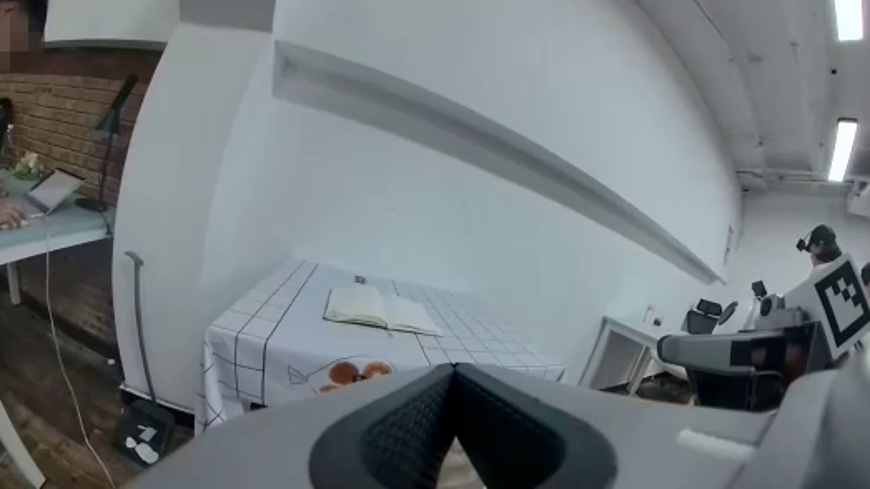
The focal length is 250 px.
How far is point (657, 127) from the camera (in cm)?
143.3
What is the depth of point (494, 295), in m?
1.244
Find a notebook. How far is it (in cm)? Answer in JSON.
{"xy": [358, 303], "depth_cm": 61.7}
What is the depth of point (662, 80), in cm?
143.1
